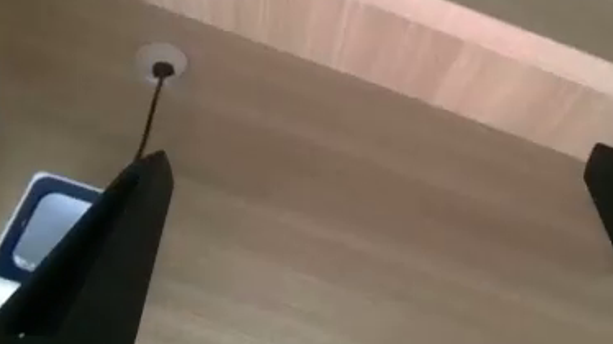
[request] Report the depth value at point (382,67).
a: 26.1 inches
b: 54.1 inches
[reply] a
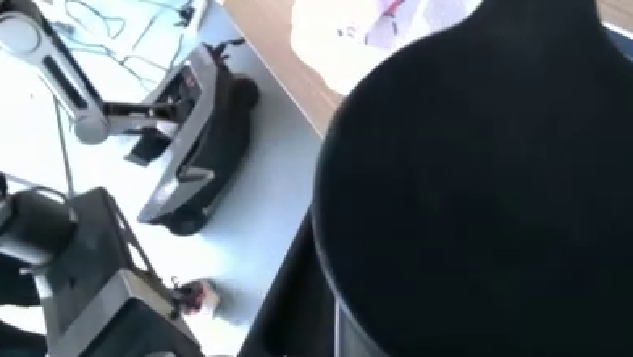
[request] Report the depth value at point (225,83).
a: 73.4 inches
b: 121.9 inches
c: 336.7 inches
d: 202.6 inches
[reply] a
